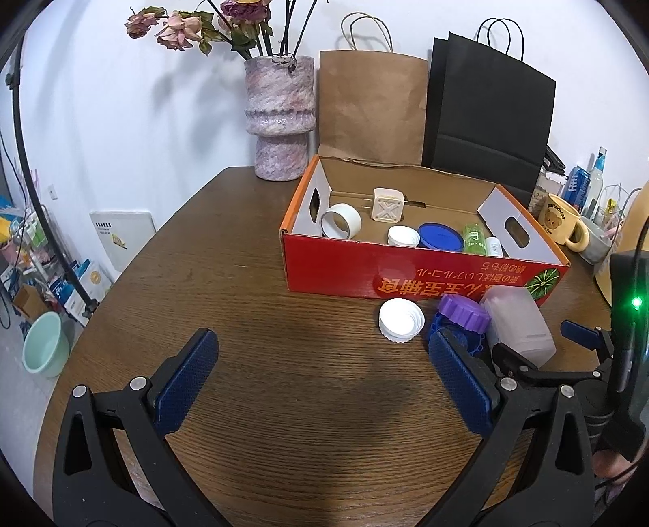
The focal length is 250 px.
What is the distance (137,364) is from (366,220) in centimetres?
33.0

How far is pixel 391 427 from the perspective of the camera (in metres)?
0.14

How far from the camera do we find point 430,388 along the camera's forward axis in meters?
0.17

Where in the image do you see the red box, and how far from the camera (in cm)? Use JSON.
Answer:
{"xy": [406, 280], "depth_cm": 21.5}

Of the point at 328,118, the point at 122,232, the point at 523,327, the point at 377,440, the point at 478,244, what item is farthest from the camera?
the point at 122,232

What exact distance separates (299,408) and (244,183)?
0.41 metres

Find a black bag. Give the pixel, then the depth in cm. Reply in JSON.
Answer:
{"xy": [487, 118], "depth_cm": 31.7}

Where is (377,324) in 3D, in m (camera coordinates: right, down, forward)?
(0.049, 0.060, 0.215)

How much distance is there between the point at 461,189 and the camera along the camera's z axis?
1.208 ft

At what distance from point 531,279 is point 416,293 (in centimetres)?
13.7

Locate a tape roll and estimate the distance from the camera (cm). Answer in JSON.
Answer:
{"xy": [341, 221], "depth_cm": 29.6}

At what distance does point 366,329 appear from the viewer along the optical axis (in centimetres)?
21.2

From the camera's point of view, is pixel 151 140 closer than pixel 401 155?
No

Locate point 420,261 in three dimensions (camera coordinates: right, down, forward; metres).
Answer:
(0.081, 0.003, 0.198)

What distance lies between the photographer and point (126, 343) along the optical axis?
17.6 centimetres

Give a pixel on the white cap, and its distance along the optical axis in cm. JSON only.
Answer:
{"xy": [400, 320], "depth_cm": 20.0}

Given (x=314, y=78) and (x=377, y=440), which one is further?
(x=314, y=78)

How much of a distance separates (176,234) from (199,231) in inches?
1.52

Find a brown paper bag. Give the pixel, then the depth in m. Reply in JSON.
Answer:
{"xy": [371, 110], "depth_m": 0.387}

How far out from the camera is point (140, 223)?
2.251 ft

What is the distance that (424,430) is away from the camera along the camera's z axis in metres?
0.14

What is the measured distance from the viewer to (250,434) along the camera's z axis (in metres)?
0.14
